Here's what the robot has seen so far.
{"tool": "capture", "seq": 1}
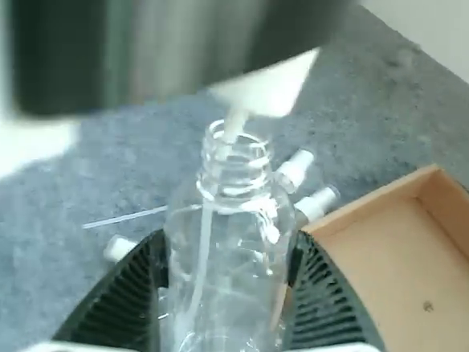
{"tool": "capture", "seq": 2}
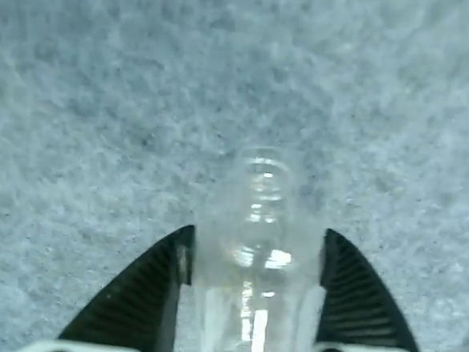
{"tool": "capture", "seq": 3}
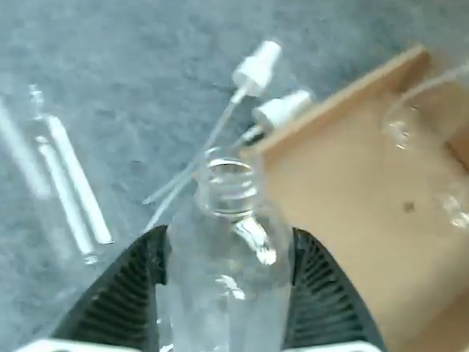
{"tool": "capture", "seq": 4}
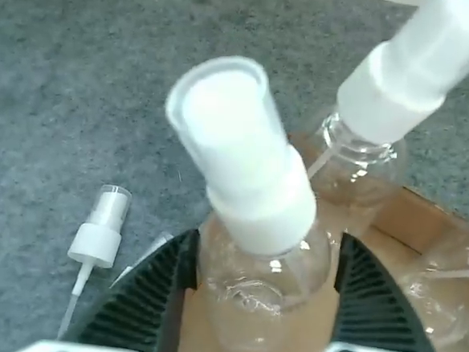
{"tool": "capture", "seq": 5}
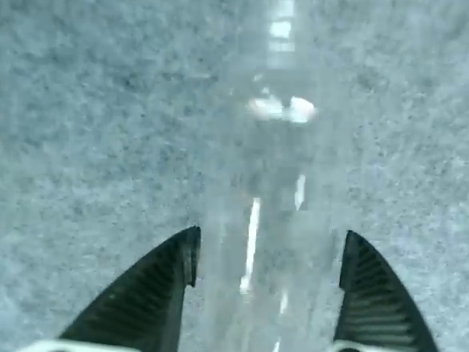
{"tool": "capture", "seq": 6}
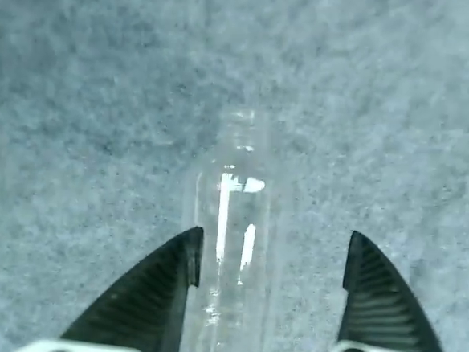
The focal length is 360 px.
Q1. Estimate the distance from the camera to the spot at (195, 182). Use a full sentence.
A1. The camera sees the spot at (195, 182) at a depth of 0.158 m.

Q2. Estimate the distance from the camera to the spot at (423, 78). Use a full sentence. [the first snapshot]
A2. From the lens, the spot at (423, 78) is about 0.396 m away.

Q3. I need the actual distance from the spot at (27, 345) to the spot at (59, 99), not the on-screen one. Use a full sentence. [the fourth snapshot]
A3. The segment joining the spot at (27, 345) and the spot at (59, 99) has a length of 0.154 m.

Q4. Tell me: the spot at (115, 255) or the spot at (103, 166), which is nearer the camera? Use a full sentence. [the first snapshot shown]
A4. For the spot at (115, 255) versus the spot at (103, 166), closer to the camera is the spot at (115, 255).

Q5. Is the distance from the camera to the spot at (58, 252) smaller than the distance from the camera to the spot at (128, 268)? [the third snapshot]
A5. no

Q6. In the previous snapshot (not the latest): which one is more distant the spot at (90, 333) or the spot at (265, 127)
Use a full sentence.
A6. Ranking the spot at (90, 333) and the spot at (265, 127) by depth, the farther comes out as the spot at (265, 127).

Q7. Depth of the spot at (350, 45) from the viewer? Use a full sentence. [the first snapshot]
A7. The camera is separated from the spot at (350, 45) by 0.411 m.

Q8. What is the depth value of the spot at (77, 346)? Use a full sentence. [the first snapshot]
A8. The depth of the spot at (77, 346) is 0.072 m.

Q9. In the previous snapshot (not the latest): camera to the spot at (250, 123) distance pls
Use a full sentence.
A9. Judging by eye, the spot at (250, 123) is 0.128 m from the camera.

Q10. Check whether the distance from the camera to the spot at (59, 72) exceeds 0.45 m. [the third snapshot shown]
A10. no

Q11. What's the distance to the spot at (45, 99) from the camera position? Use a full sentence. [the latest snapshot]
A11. The distance between the camera and the spot at (45, 99) comes out to 0.146 m.

